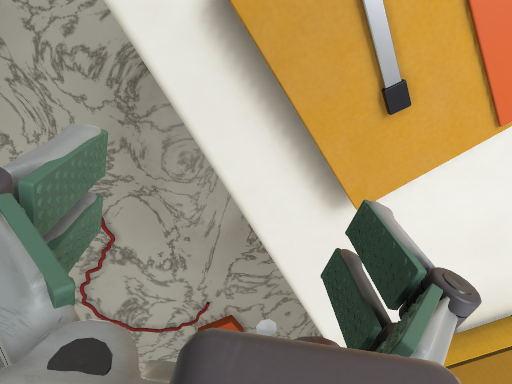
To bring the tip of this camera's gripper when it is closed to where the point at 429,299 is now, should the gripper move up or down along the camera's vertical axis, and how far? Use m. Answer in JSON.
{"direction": "down", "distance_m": 0.020}

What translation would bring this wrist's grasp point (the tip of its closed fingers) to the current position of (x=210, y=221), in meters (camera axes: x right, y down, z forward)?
(-0.191, 0.121, 1.155)

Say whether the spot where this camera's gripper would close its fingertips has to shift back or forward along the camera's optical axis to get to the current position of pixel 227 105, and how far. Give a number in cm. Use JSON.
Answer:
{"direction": "forward", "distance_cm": 21.0}

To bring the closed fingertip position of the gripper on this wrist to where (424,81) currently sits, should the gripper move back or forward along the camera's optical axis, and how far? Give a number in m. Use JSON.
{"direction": "forward", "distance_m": 0.170}

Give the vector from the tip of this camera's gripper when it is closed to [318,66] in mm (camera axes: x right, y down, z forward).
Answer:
(74, -137, 157)

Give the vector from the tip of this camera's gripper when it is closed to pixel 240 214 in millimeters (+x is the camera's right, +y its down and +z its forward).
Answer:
(-57, 89, 1145)

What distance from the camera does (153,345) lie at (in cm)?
169.0

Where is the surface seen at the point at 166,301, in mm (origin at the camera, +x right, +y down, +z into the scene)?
(-468, 573, 1520)

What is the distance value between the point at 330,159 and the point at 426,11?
6.52 inches

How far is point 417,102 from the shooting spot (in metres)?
0.315

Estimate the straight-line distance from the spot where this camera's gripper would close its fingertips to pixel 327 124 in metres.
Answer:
0.224

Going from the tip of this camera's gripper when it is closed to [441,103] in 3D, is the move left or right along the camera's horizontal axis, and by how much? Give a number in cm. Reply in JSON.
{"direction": "right", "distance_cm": 21.4}

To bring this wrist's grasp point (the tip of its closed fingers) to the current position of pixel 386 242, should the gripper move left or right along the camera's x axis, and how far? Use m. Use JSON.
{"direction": "right", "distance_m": 0.062}

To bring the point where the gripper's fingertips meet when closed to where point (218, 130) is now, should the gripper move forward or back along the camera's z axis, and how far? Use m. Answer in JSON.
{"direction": "forward", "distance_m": 0.224}

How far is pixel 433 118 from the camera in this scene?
1.066 feet

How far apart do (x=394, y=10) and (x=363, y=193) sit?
19.7cm

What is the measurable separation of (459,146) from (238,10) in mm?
291

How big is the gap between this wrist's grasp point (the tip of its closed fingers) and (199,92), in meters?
0.243

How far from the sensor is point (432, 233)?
0.458m

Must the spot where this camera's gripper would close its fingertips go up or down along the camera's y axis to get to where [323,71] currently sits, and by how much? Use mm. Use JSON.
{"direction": "up", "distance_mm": 133}
